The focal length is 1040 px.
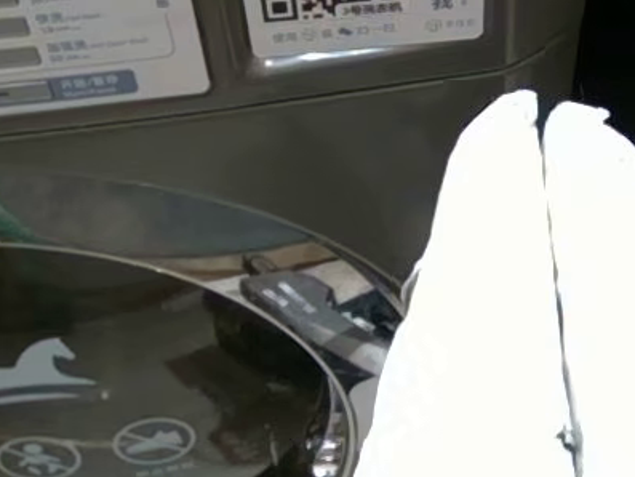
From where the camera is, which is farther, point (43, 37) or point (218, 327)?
point (218, 327)

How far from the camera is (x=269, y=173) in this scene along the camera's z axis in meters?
0.508

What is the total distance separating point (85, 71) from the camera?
1.453 feet

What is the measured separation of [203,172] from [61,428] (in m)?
0.271

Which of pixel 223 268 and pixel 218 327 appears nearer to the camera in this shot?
pixel 223 268

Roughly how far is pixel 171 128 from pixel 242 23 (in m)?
0.065

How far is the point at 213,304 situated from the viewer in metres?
0.611

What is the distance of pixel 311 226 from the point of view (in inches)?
21.48

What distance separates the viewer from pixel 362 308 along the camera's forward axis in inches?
24.05

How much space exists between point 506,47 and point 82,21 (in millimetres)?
181

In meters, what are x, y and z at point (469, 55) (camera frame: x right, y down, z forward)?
(0.069, -0.083, 0.466)

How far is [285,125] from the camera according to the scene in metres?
0.486

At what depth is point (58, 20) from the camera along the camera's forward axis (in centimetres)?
42.1

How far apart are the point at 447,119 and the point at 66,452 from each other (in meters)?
0.370

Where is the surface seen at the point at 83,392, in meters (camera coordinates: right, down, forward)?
(-0.142, 0.094, 0.670)

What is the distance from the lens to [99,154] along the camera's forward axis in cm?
48.2

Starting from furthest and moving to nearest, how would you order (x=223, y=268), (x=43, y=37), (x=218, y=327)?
(x=218, y=327) → (x=223, y=268) → (x=43, y=37)

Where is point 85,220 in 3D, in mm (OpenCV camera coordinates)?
(-113, -10, 537)

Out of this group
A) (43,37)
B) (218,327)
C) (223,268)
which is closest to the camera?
(43,37)

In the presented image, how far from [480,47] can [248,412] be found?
13.10 inches

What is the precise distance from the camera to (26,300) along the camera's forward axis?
60.3cm

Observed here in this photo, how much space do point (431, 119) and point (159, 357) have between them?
0.251 m
